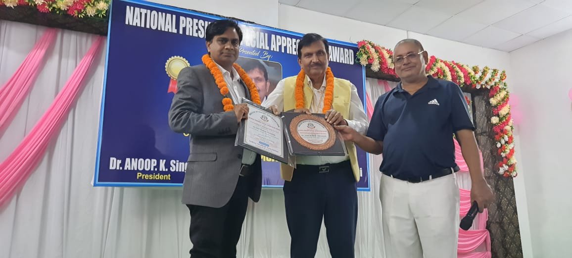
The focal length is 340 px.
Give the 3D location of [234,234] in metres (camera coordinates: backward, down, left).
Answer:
(-1.60, 0.50, 0.24)

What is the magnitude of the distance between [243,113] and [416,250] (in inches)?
44.2

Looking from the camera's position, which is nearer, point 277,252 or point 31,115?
point 31,115

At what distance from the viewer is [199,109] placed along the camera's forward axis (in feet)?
5.26

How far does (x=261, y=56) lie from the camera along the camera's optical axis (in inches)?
144

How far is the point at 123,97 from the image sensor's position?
300cm

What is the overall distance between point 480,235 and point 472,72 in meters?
2.42

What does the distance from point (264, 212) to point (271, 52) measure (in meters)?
1.78

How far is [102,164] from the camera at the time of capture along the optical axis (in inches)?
111

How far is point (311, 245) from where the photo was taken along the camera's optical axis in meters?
1.71

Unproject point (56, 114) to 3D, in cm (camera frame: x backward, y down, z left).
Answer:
(-301, -13, 205)

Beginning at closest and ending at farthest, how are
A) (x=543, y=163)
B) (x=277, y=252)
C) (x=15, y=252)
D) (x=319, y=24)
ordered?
(x=15, y=252) → (x=277, y=252) → (x=319, y=24) → (x=543, y=163)

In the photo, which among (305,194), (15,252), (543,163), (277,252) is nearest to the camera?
(305,194)

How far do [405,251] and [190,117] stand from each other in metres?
1.26

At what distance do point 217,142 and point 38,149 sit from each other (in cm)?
230

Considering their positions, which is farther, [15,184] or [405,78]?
[15,184]

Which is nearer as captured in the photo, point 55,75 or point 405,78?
point 405,78

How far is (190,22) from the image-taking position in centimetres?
337

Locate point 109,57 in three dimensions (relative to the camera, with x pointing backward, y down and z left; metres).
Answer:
(-2.98, -0.63, 1.56)

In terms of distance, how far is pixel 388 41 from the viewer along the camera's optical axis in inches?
197

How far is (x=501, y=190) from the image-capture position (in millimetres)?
5230

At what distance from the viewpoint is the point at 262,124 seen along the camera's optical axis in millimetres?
1604

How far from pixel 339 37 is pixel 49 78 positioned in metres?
3.39
